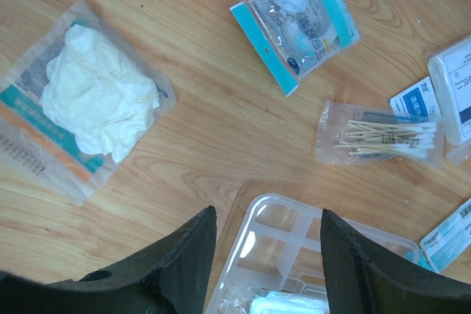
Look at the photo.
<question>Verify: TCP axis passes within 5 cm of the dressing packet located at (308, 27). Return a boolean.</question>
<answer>True</answer>
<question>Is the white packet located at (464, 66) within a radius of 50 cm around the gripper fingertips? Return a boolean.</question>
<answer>True</answer>
